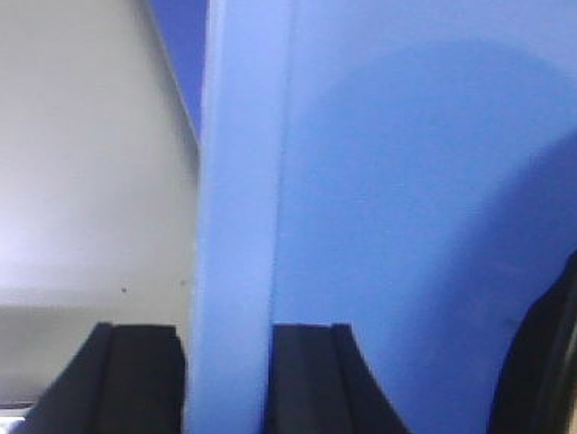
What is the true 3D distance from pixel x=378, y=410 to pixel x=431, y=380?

0.109 metres

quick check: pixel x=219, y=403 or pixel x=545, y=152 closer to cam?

pixel x=219, y=403

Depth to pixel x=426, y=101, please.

0.200 metres

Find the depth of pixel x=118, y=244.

1.147 metres

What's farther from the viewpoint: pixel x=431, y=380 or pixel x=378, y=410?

pixel x=431, y=380

